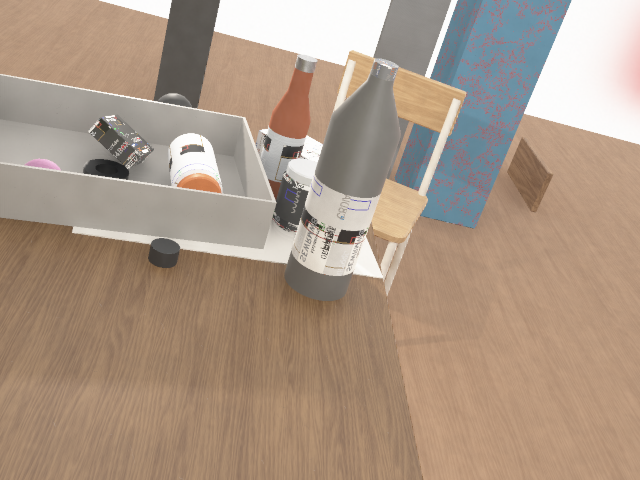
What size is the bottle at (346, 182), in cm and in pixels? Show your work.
True span ~ 31.5 cm
Opposite edges: (309, 296), (387, 61)
Span in pixels = sqrt((387 - 309)**2 + (296 - 61)**2) = 248 px
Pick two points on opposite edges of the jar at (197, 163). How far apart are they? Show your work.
True span ~ 6.8 cm
Opposite edges: (169, 168), (215, 161)
Span in pixels = sqrt((215 - 169)**2 + (168 - 161)**2) = 47 px
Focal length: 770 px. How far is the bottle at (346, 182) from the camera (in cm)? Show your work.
Depth = focal length * true span / span in pixels = 770 * 31.5 / 248 = 97.8 cm
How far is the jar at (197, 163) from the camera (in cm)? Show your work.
Depth = focal length * true span / span in pixels = 770 * 6.8 / 47 = 111.4 cm
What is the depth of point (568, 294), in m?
3.401
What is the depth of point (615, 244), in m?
4.075
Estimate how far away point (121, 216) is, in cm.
99.9
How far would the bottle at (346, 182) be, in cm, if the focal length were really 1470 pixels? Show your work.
Depth = focal length * true span / span in pixels = 1470 * 31.5 / 248 = 186.7 cm
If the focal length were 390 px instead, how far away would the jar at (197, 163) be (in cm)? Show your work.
Depth = focal length * true span / span in pixels = 390 * 6.8 / 47 = 56.4 cm
